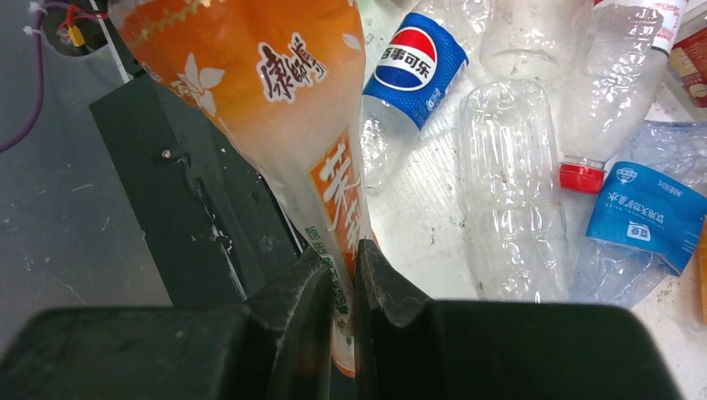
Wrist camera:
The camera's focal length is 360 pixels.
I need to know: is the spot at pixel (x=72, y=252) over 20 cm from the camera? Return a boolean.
true
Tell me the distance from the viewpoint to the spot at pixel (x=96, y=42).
36.8 cm
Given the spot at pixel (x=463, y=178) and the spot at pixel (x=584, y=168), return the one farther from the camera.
the spot at pixel (x=463, y=178)
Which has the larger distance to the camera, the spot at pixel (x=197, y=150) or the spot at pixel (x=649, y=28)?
the spot at pixel (x=197, y=150)
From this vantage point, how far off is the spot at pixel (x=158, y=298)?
34.9 cm
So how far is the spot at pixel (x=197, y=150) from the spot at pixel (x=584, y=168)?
33.9 cm
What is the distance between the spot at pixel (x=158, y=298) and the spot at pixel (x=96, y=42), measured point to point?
26.9 cm
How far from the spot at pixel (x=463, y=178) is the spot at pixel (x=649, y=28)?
16.0 cm
